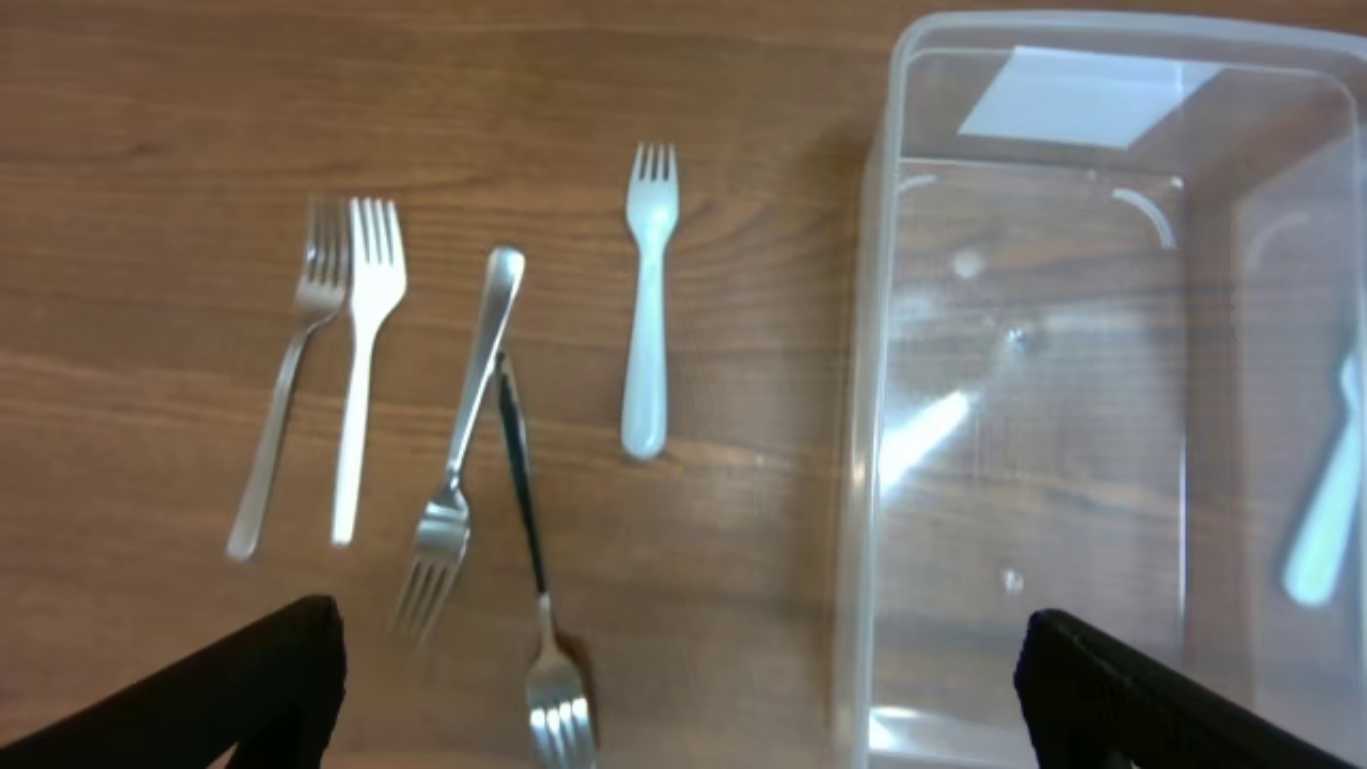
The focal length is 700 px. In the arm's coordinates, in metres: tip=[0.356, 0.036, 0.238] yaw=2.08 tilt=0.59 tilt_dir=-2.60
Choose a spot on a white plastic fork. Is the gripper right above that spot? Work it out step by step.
White plastic fork: pixel (652, 191)
Going straight down, the gripper lands at: (692, 523)
Gap right in the picture ≈ -0.022 m
Gap up in the picture ≈ 0.162 m
Picture right, in the arm's axes = (cos(yaw), sin(yaw)) = (cos(2.08), sin(2.08)) = (-0.487, 0.873)
Picture up, in the arm's axes = (-sin(yaw), cos(yaw)) = (-0.873, -0.487)
Move = gap right × picture right + gap up × picture up = -0.022 × (-0.487, 0.873) + 0.162 × (-0.873, -0.487) = (-0.131, -0.098) m
Goal = tip + move = (0.356, 0.036) + (-0.131, -0.098) = (0.225, -0.062) m
Distance to move = √((-0.131)² + (-0.098)²) = 0.164 m
Lined up (within 0.02 m)? 0.164 ≥ 0.02, so no
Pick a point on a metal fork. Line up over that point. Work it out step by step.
Metal fork: pixel (443, 526)
Going straight down, the gripper lands at: (692, 523)
Gap right in the picture ≈ -0.120 m
Gap up in the picture ≈ -0.004 m
Picture right, in the arm's axes = (cos(yaw), sin(yaw)) = (cos(2.08), sin(2.08)) = (-0.487, 0.873)
Picture up, in the arm's axes = (-sin(yaw), cos(yaw)) = (-0.873, -0.487)
Move = gap right × picture right + gap up × picture up = -0.120 × (-0.487, 0.873) + (-0.004) × (-0.873, -0.487) = (0.062, -0.103) m
Goal = tip + move = (0.356, 0.036) + (0.062, -0.103) = (0.418, -0.067) m
Distance to move = √(0.062² + (-0.103)²) = 0.120 m
Lined up before the move (within 0.02 m)? 0.120 ≥ 0.02, so no
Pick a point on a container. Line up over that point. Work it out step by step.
Container: pixel (1103, 468)
Going straight down, the gripper lands at: (692, 523)
Gap right in the picture ≈ 0.198 m
Gap up in the picture ≈ 0.027 m
Picture right, in the arm's axes = (cos(yaw), sin(yaw)) = (cos(2.08), sin(2.08)) = (-0.487, 0.873)
Picture up, in the arm's axes = (-sin(yaw), cos(yaw)) = (-0.873, -0.487)
Move = gap right × picture right + gap up × picture up = 0.198 × (-0.487, 0.873) + 0.027 × (-0.873, -0.487) = (-0.120, 0.160) m
Goal = tip + move = (0.356, 0.036) + (-0.120, 0.160) = (0.236, 0.196) m
Distance to move = √((-0.120)² + 0.160²) = 0.200 m
Lined up before the move (within 0.02 m)? 0.200 ≥ 0.02, so no
